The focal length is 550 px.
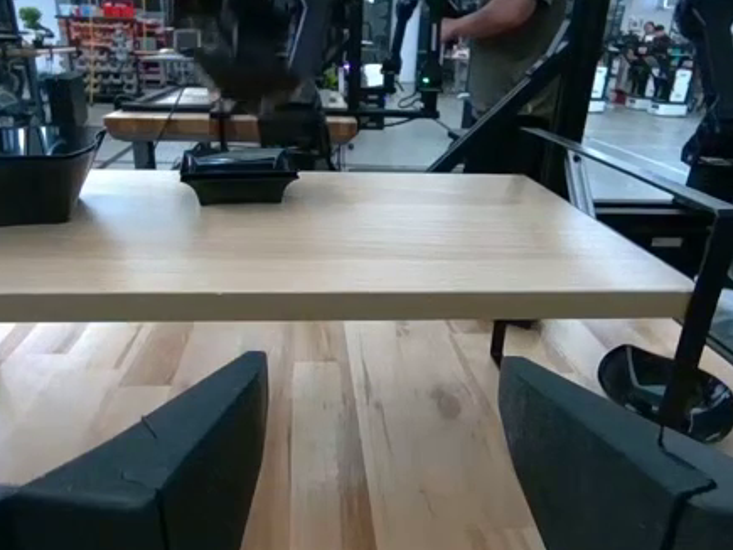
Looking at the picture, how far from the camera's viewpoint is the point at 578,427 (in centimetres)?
7.9

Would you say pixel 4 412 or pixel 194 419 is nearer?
pixel 194 419

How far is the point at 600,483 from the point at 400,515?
0.254 m

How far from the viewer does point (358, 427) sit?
37.3 cm

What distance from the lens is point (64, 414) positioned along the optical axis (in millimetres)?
368

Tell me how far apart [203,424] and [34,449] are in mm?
335

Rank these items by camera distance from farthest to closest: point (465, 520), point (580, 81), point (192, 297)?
point (580, 81) > point (465, 520) > point (192, 297)

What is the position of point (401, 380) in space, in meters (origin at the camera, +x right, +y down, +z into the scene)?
(0.027, 0.082, 0.425)

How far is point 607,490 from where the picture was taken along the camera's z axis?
0.072 m

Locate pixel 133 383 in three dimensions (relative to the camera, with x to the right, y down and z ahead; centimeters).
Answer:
(-17.7, 8.2, 40.4)

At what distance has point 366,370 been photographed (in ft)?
1.429

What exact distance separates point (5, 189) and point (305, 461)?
8.87 inches

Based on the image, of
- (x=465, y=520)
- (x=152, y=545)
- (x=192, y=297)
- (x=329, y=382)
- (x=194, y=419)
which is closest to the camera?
(x=152, y=545)

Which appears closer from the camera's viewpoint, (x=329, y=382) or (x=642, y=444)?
(x=642, y=444)

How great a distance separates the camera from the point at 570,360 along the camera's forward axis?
445 millimetres

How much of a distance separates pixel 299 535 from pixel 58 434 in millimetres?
181

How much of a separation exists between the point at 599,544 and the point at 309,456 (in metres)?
0.290

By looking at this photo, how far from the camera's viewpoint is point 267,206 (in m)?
0.309

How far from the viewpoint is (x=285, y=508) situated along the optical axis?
0.305 metres

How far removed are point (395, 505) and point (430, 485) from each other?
0.027 metres

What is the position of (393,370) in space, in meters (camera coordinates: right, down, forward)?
(0.021, 0.076, 0.437)

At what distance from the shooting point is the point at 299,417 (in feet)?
1.246

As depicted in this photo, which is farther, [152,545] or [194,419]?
[194,419]
